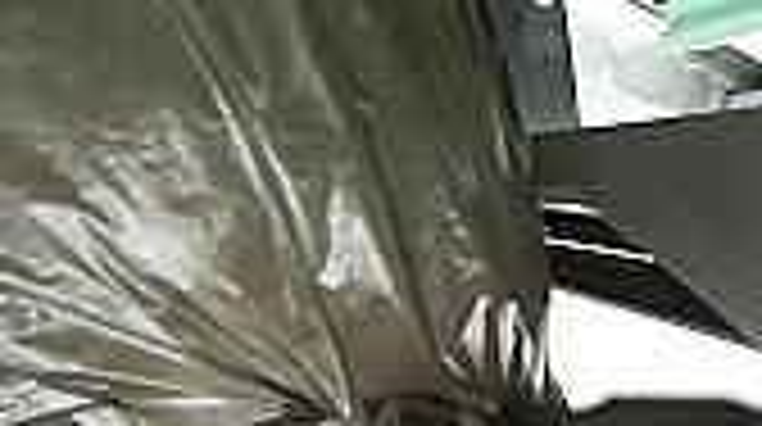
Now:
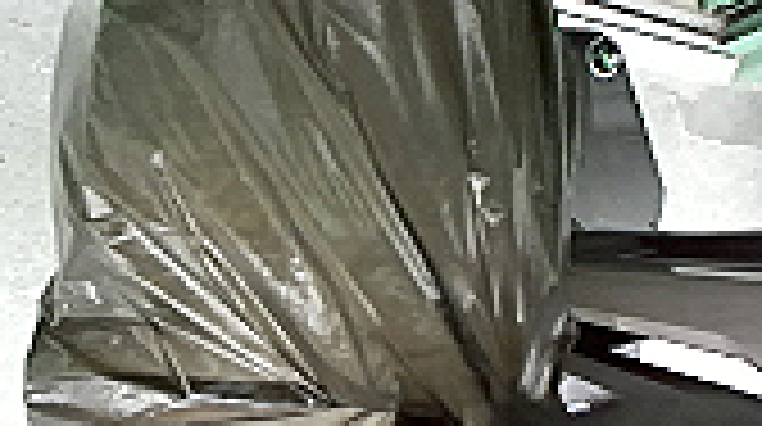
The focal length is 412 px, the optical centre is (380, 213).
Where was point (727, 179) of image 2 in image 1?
hidden
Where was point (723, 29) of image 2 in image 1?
out of view
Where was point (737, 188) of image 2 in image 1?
hidden
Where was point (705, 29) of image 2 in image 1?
out of view
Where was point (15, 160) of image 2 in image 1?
out of view
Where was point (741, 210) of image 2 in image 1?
hidden
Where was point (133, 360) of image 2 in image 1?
out of view
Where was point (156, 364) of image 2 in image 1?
out of view
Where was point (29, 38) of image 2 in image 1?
out of view
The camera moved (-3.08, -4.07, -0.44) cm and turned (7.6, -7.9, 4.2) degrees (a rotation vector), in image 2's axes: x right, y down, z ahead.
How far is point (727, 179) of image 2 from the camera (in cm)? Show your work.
In image 1: hidden, so can't triangulate
Depth ≈ 104.9 cm
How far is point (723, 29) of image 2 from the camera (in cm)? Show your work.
In image 1: out of view, so can't triangulate
Depth ≈ 104.0 cm
